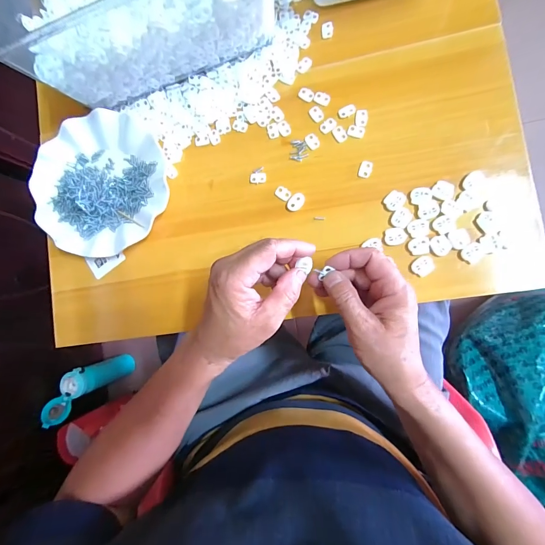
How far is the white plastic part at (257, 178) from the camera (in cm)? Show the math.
Edges: (249, 178), (266, 178)
Actual span ≈ 2.1 cm
Span in the image = 266 − 249 = 17 px
Focal length ≈ 310 px
Depth = focal length × actual span / span in the image = 310 × 2.1 / 17 = 38.3 cm
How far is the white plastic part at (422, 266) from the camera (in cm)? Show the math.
Edges: (409, 267), (435, 267)
Actual span ≈ 2.8 cm
Span in the image = 435 − 409 = 26 px
Depth = focal length × actual span / span in the image = 310 × 2.8 / 26 = 33.4 cm
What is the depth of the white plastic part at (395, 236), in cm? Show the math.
Edges: (383, 237), (407, 237)
Actual span ≈ 2.7 cm
Span in the image = 407 − 383 = 24 px
Depth = focal length × actual span / span in the image = 310 × 2.7 / 24 = 34.9 cm
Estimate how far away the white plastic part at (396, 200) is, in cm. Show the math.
Edges: (385, 208), (403, 193)
Actual span ≈ 2.7 cm
Span in the image = √((403 − 385)² + (208 − 193)²) = 23 px
Depth = focal length × actual span / span in the image = 310 × 2.7 / 23 = 36.4 cm
